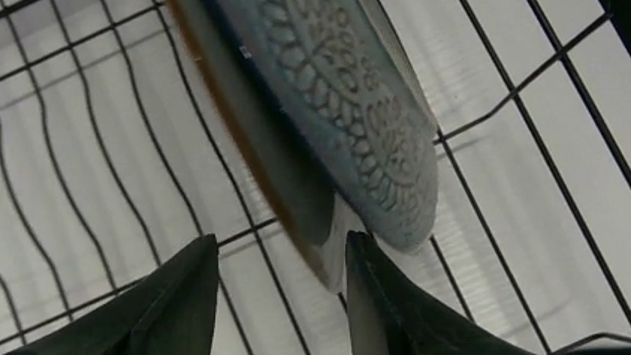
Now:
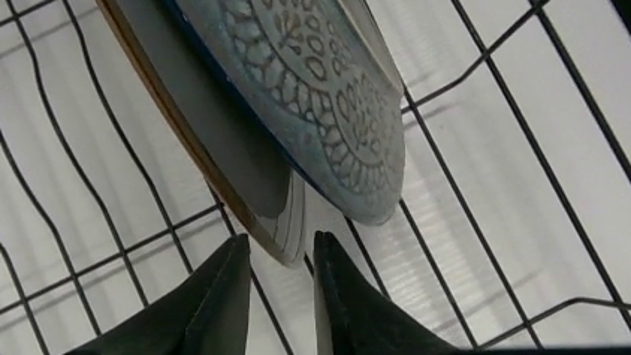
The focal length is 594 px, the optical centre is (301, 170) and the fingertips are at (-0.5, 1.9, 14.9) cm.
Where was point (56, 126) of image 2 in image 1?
[103, 149]
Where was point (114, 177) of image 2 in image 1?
[155, 199]
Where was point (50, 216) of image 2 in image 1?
[95, 234]
